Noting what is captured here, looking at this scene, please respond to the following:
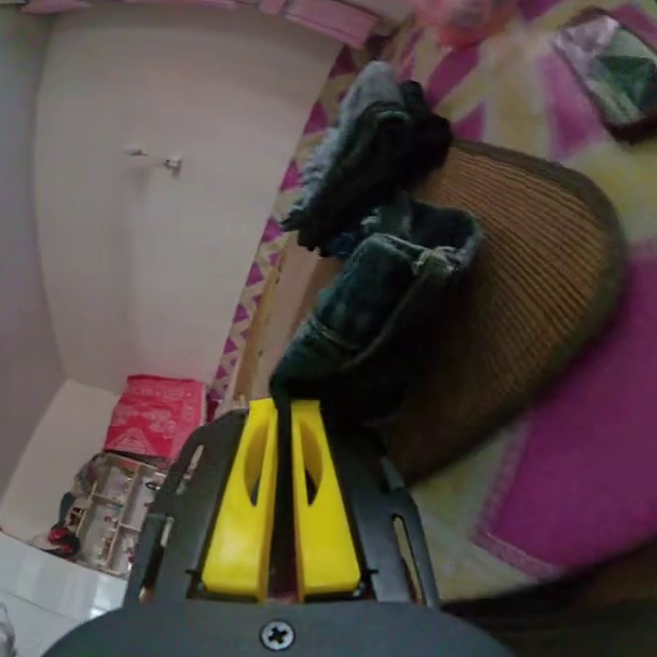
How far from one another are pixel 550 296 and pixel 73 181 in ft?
9.30

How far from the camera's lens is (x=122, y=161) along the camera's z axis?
173.4cm

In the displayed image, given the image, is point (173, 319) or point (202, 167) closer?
point (202, 167)

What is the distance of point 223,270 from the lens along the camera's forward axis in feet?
7.65

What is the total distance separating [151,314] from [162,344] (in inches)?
14.65

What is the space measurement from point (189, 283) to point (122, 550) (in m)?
2.70

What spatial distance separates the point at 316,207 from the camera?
0.59 m

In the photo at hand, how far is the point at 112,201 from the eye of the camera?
1.90 metres

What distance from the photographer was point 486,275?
0.26m

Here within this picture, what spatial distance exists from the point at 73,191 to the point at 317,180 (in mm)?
2407

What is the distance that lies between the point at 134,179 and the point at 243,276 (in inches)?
43.90

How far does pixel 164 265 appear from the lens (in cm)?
226.7

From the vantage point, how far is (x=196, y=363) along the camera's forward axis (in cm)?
291.6

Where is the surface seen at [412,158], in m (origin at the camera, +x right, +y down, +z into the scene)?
(0.135, -0.270, 0.449)

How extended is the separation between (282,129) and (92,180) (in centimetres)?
143.4

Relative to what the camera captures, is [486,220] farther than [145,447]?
No

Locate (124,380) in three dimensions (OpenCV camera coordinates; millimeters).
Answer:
(-2336, 500, 2999)

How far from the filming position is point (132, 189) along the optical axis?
1.87 metres

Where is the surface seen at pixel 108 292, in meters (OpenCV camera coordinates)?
(-1.960, -0.423, 2.361)

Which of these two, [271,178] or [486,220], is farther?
[271,178]

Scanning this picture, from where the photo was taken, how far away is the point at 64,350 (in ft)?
8.78
